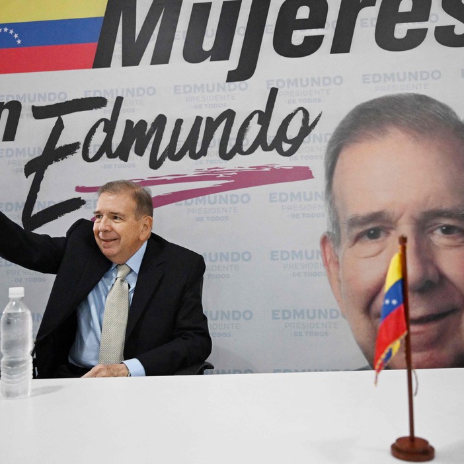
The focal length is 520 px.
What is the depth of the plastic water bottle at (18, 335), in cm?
128.8
